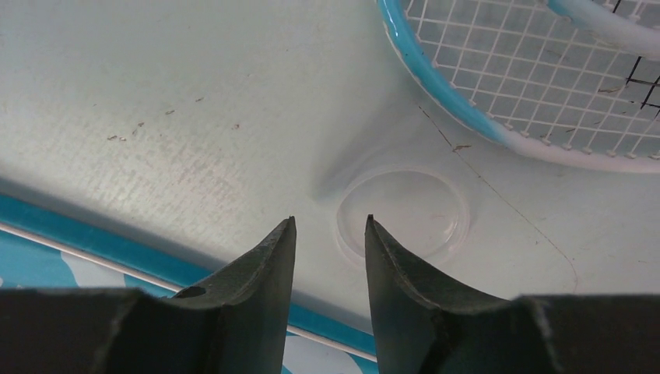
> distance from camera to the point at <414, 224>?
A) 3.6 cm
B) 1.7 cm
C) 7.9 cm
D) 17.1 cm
D
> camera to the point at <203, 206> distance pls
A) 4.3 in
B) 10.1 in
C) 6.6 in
C
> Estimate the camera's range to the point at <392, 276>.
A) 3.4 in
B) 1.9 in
A
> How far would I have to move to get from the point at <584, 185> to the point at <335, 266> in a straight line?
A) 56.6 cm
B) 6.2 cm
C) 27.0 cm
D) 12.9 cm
D
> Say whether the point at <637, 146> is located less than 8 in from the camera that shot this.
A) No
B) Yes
B
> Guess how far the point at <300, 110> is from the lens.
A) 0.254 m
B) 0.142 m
B
